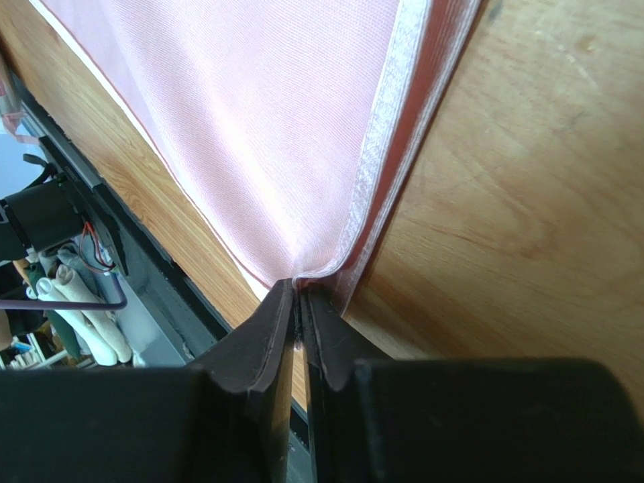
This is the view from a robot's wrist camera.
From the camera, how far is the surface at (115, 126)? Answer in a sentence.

Looking through the camera, the surface at (115, 126) is about 9.9 inches away.

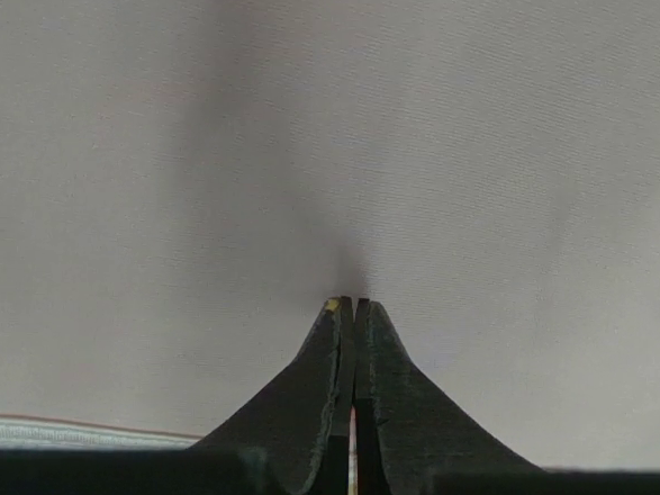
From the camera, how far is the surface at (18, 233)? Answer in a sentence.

Looking through the camera, the surface at (18, 233) is about 5.6 inches away.

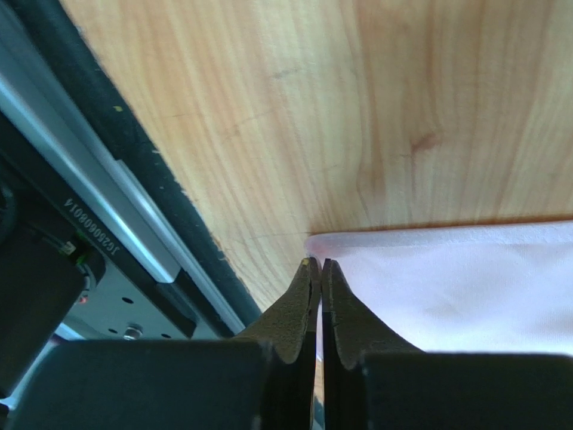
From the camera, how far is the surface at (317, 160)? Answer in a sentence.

Looking through the camera, the surface at (317, 160) is about 4.8 inches away.

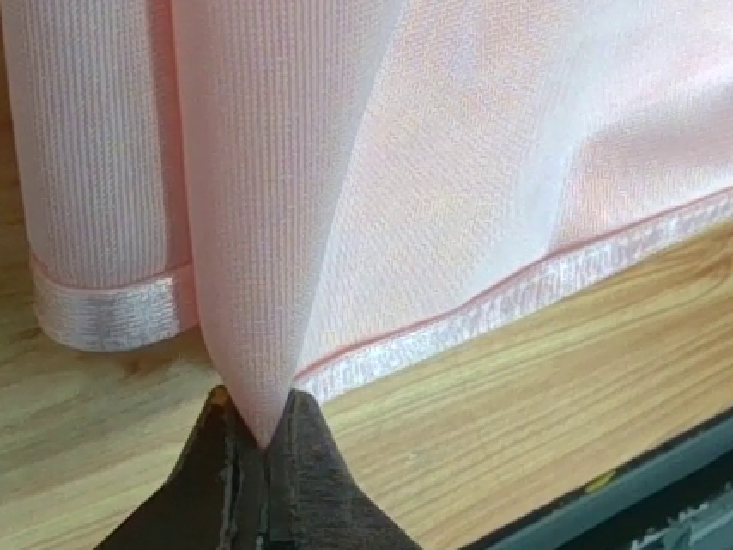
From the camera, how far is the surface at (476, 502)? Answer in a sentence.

Looking through the camera, the surface at (476, 502) is about 9.4 inches away.

